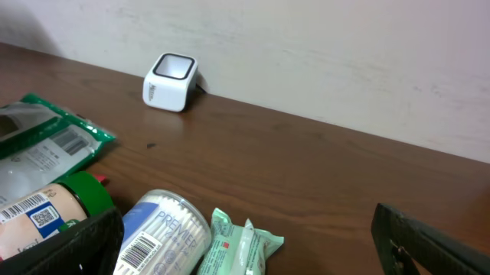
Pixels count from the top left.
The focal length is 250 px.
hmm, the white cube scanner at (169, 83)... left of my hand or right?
left
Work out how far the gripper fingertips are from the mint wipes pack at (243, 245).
16.1 cm
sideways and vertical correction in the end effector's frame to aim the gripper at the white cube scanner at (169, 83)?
left 14.7 cm, down 3.7 cm
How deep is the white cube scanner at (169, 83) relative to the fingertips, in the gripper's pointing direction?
41.4 cm
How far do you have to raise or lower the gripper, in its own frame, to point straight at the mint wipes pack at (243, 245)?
down 12.5 cm
